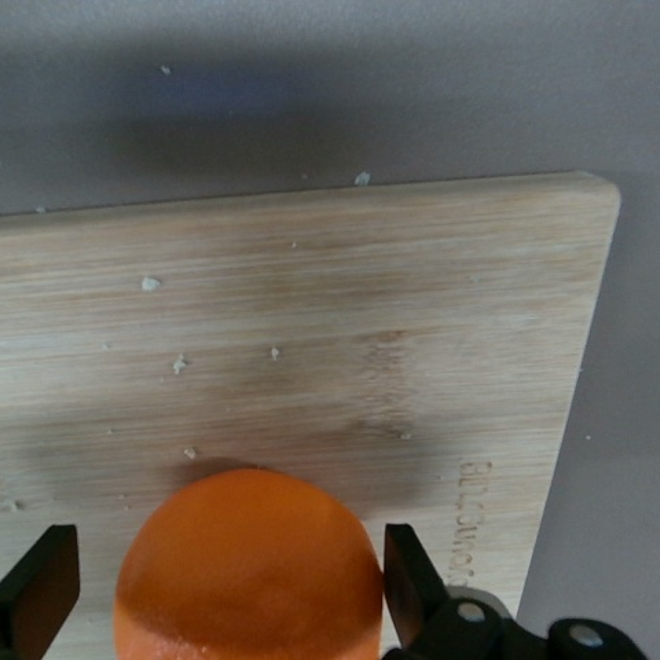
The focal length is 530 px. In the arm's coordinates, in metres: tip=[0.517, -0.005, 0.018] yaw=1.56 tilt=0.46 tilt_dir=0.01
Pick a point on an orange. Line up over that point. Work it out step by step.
Orange: pixel (248, 569)
Spot straight below the gripper: (233, 511)
Gap right in the picture ≈ 0.006 m
Gap up in the picture ≈ 0.026 m (as if seen from straight overhead; perspective puts the point's pixel below the landing spot)
Picture right, in the arm's axes = (cos(yaw), sin(yaw)) = (cos(1.56), sin(1.56)) = (0.011, 1.000)
Picture up, in the arm's axes = (-sin(yaw), cos(yaw)) = (-1.000, 0.011)
Move = gap right × picture right + gap up × picture up = 0.006 × (0.011, 1.000) + 0.026 × (-1.000, 0.011) = (-0.026, 0.006) m
Goal = tip + move = (0.517, -0.005) + (-0.026, 0.006) = (0.491, 0.001) m
Length of the move = √((-0.026)² + 0.006²) = 0.027 m
Lined up before moving (within 0.02 m)? 0.027 ≥ 0.02, so no
